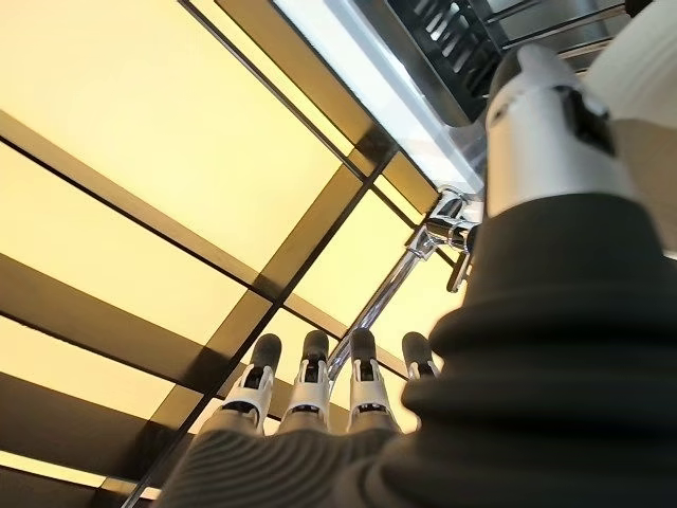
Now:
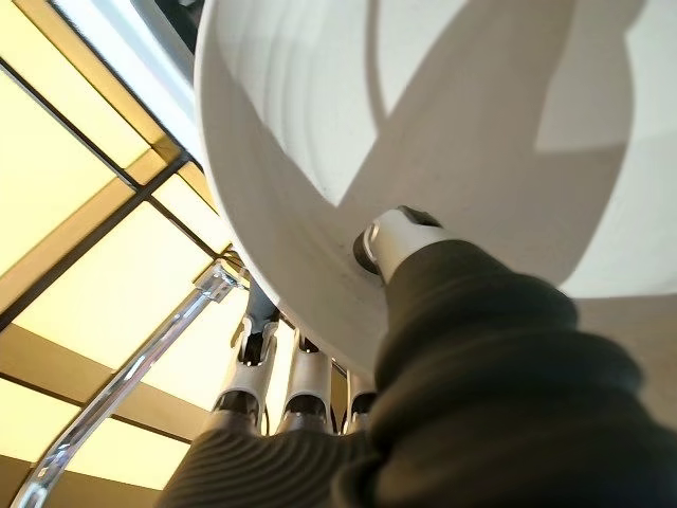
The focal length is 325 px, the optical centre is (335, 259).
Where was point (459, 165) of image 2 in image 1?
out of view
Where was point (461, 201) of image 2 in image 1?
out of view
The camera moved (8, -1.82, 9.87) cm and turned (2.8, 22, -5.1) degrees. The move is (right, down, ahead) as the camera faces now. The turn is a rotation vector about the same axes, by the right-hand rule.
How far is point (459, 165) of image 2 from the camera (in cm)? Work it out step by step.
In image 1: out of view, so can't triangulate
Depth by eye: about 13.8 cm
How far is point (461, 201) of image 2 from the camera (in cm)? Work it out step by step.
In image 1: out of view, so can't triangulate
Depth by eye: about 13.7 cm
